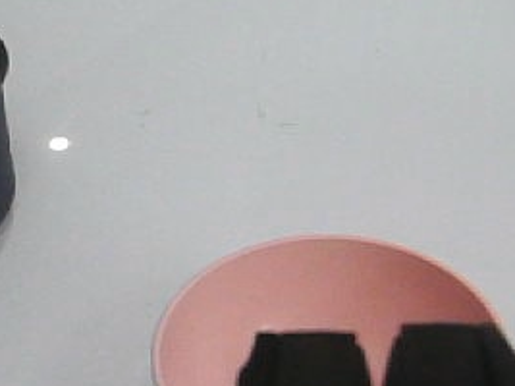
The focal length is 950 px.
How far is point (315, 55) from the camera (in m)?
0.717
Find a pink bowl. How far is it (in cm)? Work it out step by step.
Location: (367, 288)
Edges: (153, 370), (455, 275)
Span in pixels = sqrt((455 - 153)^2 + (370 - 275)^2) = 317 px
Real span: about 13.6 cm
Distance from the camera = focal length * real span / span in pixels = 950 * 13.6 / 317 = 40.8 cm
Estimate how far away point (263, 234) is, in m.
0.517
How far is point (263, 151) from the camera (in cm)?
59.2
